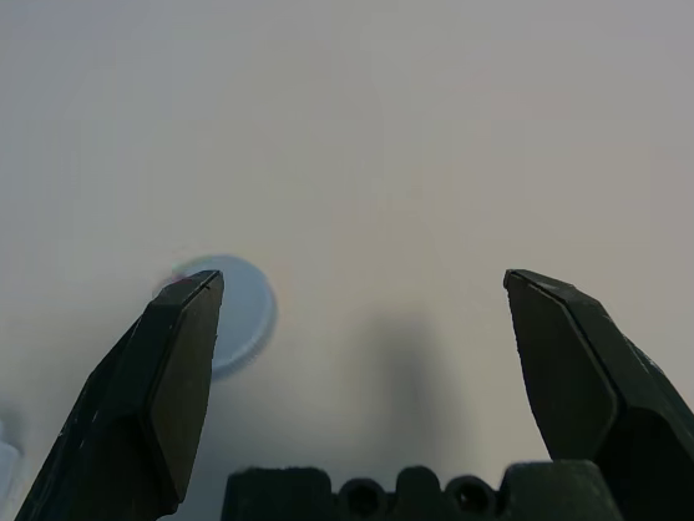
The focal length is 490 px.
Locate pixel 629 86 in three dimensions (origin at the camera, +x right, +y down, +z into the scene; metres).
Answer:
(0.120, -0.074, 0.212)

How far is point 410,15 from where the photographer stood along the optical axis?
264mm

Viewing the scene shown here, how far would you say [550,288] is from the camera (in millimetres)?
105

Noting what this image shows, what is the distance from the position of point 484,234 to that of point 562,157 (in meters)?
0.049

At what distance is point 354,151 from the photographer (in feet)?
0.698

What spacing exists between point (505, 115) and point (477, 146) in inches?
0.86

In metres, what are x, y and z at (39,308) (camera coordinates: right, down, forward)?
(-0.122, 0.019, 0.188)

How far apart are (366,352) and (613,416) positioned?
9.3cm

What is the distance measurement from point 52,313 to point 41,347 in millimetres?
14

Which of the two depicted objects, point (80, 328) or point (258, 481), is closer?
point (258, 481)

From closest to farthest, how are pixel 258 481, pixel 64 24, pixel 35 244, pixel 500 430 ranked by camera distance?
pixel 258 481 < pixel 500 430 < pixel 35 244 < pixel 64 24

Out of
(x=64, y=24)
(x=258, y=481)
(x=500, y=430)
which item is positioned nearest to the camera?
(x=258, y=481)

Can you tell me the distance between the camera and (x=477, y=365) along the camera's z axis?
0.518 ft

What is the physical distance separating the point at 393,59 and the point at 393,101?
0.104 feet

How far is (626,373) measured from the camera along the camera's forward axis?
0.081 metres

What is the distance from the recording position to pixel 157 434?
0.252 ft

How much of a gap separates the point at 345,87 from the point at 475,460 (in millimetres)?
173

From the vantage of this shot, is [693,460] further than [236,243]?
No

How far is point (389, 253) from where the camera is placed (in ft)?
0.597

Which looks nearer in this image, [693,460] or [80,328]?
[693,460]

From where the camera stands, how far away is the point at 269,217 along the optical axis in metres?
0.199

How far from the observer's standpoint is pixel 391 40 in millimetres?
253

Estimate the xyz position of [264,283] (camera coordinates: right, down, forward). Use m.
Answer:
(-0.031, 0.009, 0.182)
